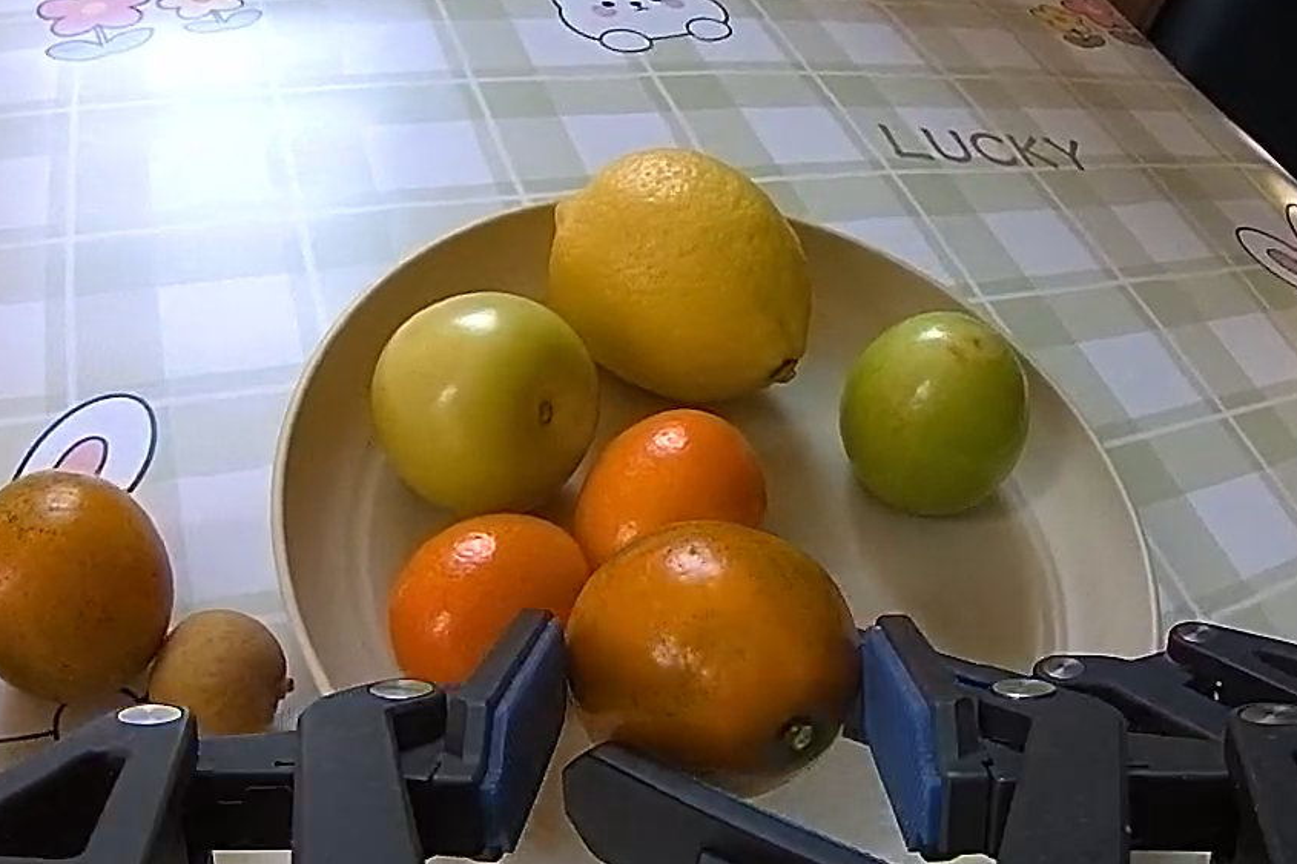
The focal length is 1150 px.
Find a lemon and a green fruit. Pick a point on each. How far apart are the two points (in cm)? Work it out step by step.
Lemon: at (679, 277), depth: about 24.7 cm
Green fruit: at (935, 415), depth: about 25.1 cm
Difference across the image: about 6.4 cm
Depth difference = 25.1 - 24.7 = 0.4 cm
Straight-line distance = sqrt(difference across the image^2 + depth difference^2) = sqrt(6.4^2 + 0.4^2) = 6.4 cm
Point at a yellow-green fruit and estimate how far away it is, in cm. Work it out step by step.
Location: (487, 399)
Edge pixels: (370, 413), (604, 393)
Apparent span = sqrt((604 - 370)^2 + (413 - 393)^2) = 235 px
Actual span: about 4.8 cm
Depth = focal length * actual span / apparent span = 1150 * 4.8 / 235 = 23.5 cm
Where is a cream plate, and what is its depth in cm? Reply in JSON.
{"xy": [1055, 560], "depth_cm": 26.9}
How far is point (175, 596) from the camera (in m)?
0.21
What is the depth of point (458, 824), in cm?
9.9
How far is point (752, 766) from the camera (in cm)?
13.9
